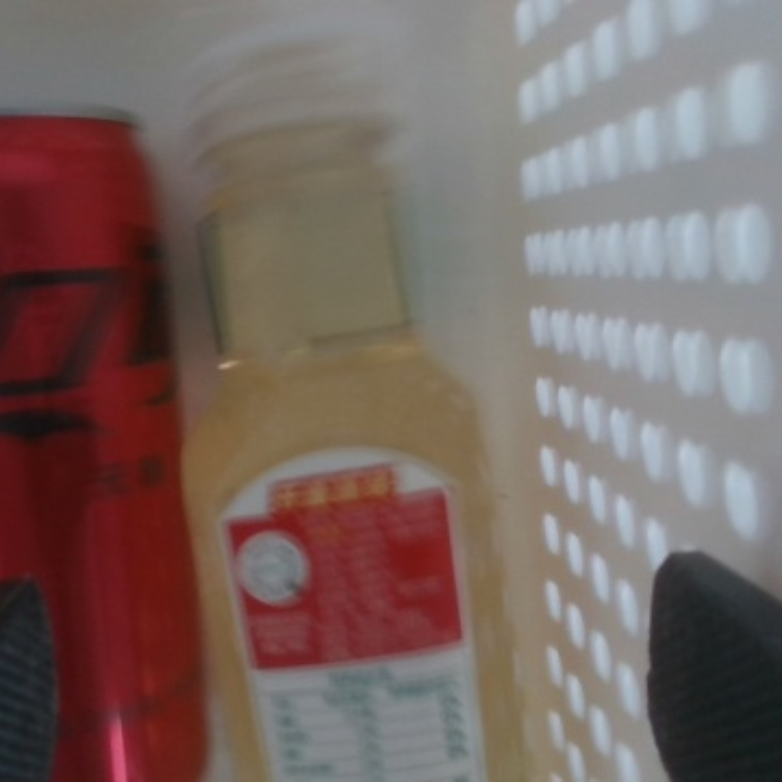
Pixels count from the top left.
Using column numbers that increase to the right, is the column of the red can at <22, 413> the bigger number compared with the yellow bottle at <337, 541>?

No.

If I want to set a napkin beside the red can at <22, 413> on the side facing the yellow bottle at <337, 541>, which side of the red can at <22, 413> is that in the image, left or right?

Right.

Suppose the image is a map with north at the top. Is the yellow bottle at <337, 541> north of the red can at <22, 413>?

No.

